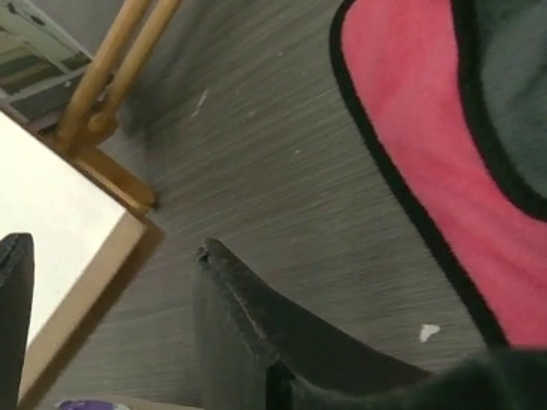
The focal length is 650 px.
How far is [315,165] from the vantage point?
0.39 m

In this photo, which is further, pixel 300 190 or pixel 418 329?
pixel 300 190

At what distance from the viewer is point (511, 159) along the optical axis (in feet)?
0.98

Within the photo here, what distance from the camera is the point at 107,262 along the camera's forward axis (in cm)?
19.4

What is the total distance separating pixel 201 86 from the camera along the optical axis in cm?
48.4

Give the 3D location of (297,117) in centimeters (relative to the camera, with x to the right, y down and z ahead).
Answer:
(1.3, -5.4, 40.6)

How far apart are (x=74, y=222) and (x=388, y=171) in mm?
196

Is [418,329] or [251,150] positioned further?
[251,150]

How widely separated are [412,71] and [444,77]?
0.80 inches

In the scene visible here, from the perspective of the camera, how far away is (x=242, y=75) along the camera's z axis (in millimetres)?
452

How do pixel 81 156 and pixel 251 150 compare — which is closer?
pixel 251 150

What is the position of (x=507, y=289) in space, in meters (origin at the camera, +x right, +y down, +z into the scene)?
(0.092, 0.034, 0.295)

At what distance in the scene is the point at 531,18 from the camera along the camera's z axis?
0.29 metres

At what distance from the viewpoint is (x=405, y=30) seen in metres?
0.35

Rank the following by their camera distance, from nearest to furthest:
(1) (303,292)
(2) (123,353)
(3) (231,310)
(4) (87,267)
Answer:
(3) (231,310)
(4) (87,267)
(1) (303,292)
(2) (123,353)

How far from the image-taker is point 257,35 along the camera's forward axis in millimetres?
446

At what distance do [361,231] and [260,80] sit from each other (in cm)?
13.5

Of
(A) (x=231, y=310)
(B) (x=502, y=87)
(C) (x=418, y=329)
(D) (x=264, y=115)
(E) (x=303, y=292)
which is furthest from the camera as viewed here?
(D) (x=264, y=115)

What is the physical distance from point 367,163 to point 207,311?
25.1 cm

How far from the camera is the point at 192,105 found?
48.9 centimetres

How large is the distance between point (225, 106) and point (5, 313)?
365 millimetres

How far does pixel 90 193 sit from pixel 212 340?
0.09m

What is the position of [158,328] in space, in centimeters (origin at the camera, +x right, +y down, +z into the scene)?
(-8.5, 9.1, 47.4)
